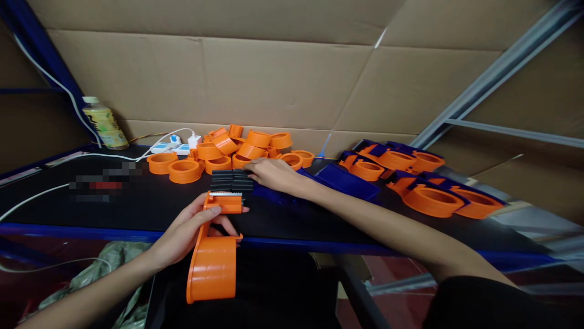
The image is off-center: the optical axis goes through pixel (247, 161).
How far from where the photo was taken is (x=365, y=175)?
443mm

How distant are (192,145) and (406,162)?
638 mm

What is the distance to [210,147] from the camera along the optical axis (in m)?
0.404

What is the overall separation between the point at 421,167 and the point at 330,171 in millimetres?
334

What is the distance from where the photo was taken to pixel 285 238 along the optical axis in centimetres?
27.4

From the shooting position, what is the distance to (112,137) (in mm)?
467

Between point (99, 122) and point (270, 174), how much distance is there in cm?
52.7

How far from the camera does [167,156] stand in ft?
1.329

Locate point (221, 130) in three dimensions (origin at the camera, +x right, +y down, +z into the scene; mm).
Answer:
(-87, -136, 487)

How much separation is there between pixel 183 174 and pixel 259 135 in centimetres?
25.6

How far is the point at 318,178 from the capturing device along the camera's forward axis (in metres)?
0.375

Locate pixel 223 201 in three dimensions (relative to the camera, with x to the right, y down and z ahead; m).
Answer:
(-0.041, 0.089, 0.246)

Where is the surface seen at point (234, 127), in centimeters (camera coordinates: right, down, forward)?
(-4.4, -14.8, 48.0)

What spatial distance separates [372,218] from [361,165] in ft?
1.002

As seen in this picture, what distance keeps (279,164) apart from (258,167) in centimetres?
4.3

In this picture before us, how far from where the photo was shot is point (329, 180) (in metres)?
0.354

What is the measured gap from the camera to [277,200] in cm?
31.8

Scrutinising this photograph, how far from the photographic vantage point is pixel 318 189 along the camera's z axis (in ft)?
0.851
